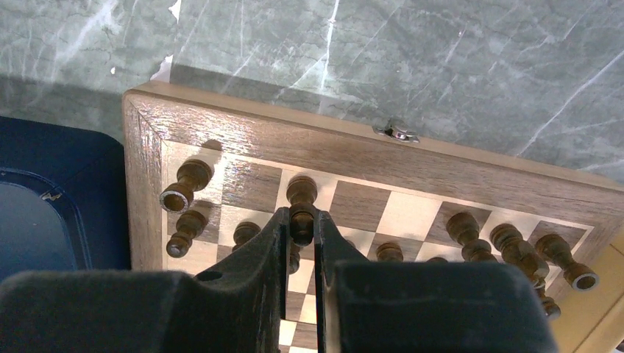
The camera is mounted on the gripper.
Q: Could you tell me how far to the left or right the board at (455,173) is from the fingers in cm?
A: Right 8 cm.
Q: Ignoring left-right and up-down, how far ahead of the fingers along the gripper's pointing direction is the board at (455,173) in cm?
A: 3 cm.
